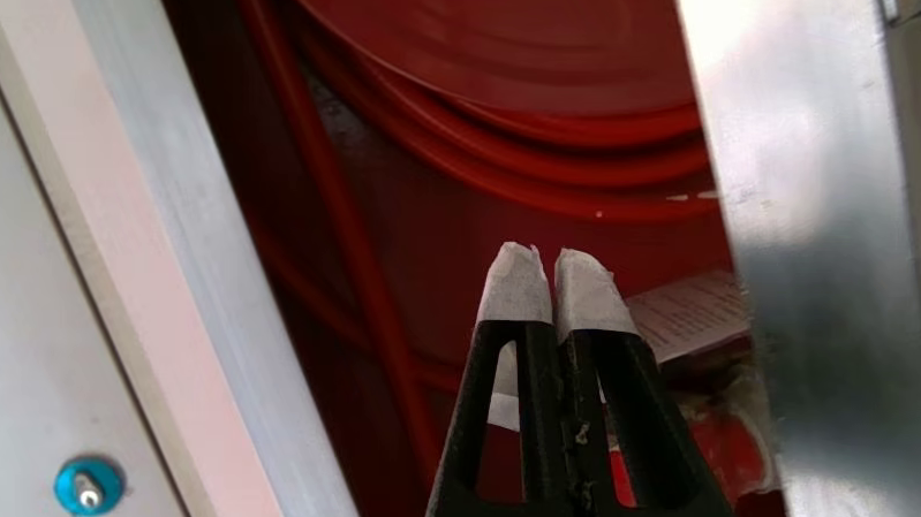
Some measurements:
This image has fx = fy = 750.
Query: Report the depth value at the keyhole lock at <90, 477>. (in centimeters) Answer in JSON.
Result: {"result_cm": 57.9}
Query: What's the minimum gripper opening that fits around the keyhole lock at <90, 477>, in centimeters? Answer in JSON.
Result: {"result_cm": 5.1}
